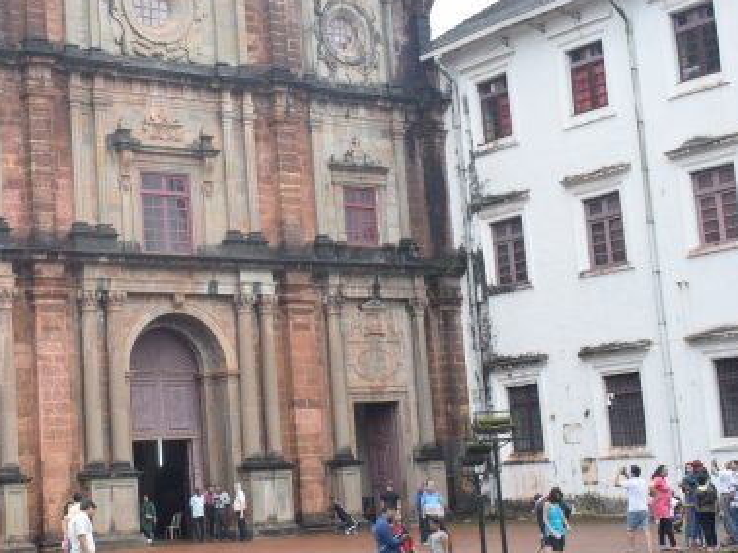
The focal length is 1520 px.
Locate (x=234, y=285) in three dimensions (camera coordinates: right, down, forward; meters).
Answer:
(-3.03, 0.20, 34.33)

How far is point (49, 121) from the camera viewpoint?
1259 inches

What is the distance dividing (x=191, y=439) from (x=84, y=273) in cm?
488

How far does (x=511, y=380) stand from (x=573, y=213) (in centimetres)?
435

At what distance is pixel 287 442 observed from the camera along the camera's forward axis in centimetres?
3466

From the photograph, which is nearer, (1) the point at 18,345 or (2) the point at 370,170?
(1) the point at 18,345

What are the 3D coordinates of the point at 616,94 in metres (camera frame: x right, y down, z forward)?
(5.26, -3.94, 33.77)

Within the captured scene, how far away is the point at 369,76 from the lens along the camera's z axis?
38.2 meters

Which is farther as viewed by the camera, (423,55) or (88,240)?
(423,55)

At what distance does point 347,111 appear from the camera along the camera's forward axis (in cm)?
3755

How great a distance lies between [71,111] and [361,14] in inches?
358

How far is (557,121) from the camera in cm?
3515

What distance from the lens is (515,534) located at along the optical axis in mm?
31593

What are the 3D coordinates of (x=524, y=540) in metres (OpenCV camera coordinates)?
(2.85, 4.91, 29.30)

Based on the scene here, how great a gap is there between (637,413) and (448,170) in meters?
8.47

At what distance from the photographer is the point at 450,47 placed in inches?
1474

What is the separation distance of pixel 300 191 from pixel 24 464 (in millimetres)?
9582

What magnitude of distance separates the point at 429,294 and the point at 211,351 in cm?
633

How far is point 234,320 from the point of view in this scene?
3439cm

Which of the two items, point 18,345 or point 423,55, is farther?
point 423,55

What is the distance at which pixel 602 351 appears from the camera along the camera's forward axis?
33.7 meters
